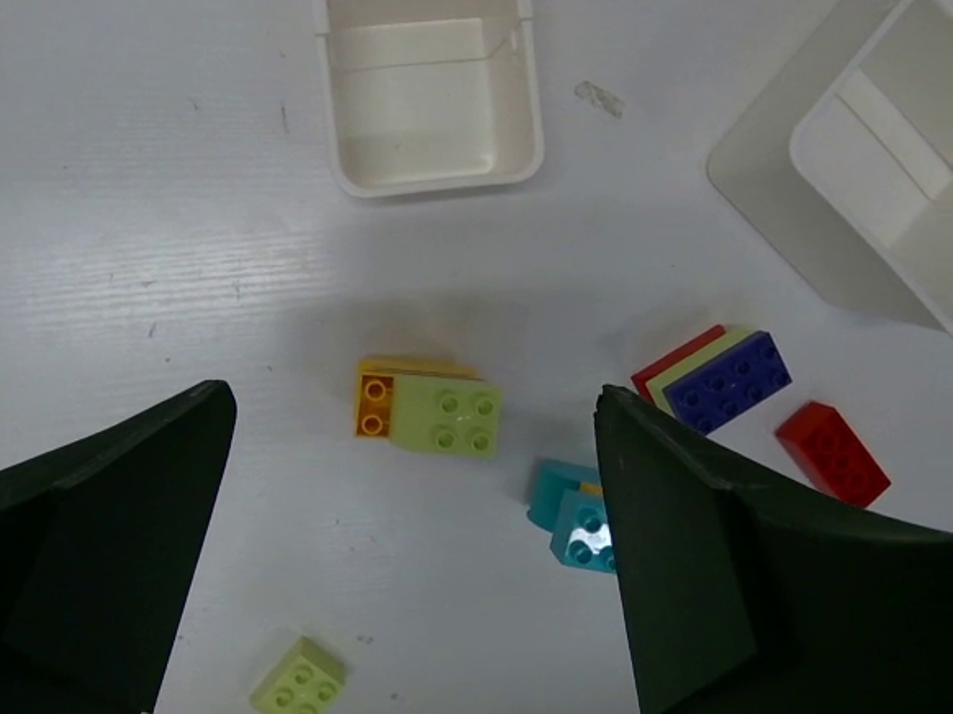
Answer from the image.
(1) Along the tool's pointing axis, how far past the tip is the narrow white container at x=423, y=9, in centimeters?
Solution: About 25.0 centimeters
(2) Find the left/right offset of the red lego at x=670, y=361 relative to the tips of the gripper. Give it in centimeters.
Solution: Right: 14.4 centimeters
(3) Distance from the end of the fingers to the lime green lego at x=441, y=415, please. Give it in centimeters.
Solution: About 14.0 centimeters
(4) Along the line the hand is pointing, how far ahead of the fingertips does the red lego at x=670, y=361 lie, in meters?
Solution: About 0.139 meters
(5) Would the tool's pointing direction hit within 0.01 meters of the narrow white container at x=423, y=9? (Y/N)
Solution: N
